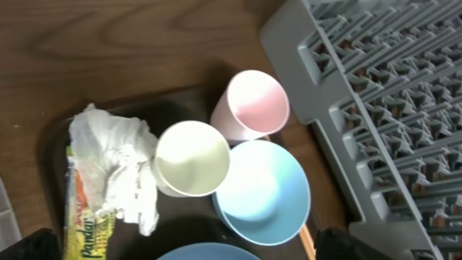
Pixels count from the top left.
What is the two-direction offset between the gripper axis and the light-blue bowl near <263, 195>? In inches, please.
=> 3.9 in right / 6.7 in down
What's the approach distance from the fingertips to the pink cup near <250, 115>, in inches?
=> 11.3 in
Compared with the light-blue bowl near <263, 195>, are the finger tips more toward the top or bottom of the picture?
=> bottom
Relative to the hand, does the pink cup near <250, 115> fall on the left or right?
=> right
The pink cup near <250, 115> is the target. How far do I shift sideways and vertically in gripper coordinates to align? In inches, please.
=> 3.2 in right / 2.9 in down
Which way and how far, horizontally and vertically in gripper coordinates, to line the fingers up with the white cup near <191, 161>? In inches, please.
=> 0.2 in right / 3.6 in down
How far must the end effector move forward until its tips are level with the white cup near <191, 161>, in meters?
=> 0.201 m
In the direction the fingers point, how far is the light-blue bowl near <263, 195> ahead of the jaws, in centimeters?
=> 25.2 cm
